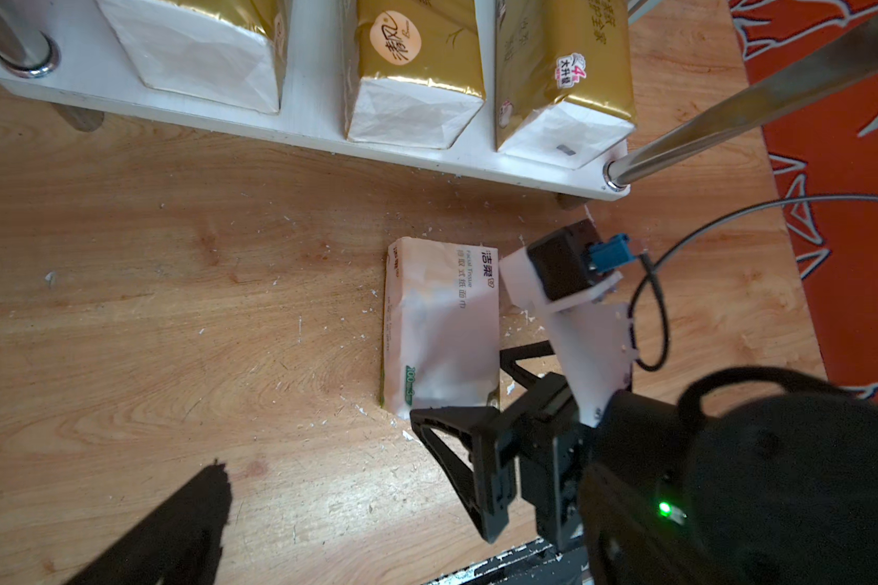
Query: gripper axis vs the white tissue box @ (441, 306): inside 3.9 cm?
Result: No.
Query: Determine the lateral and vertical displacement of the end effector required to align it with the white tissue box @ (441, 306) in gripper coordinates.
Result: Right: 3.4 cm, down: 5.8 cm.
